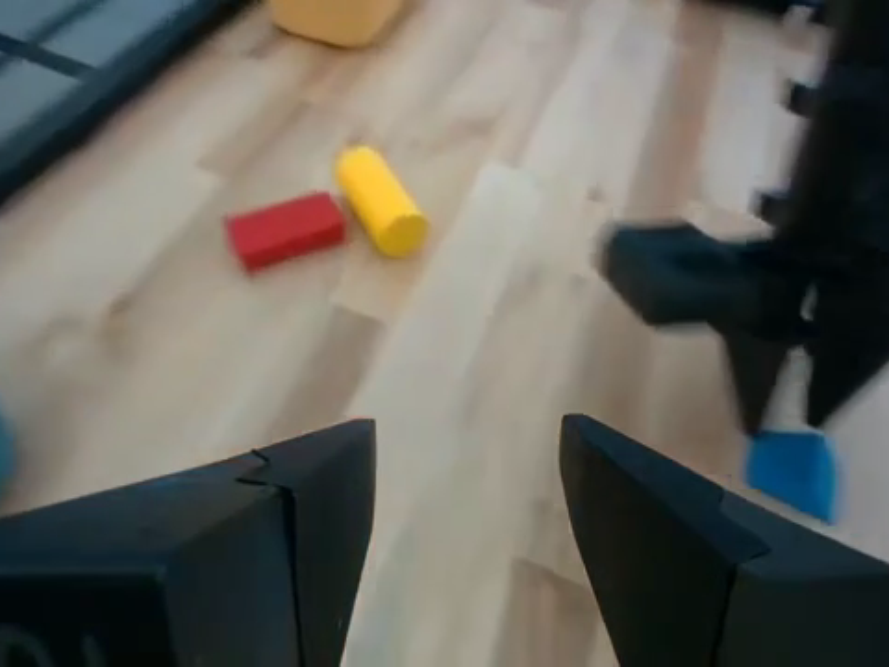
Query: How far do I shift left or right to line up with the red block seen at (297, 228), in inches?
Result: 2.8 inches to the left.
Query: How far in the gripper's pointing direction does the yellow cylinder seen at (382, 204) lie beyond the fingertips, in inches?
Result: Roughly 8.9 inches ahead of the tips.
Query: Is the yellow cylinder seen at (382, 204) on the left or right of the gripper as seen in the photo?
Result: Left.
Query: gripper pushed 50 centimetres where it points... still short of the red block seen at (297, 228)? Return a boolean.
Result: False
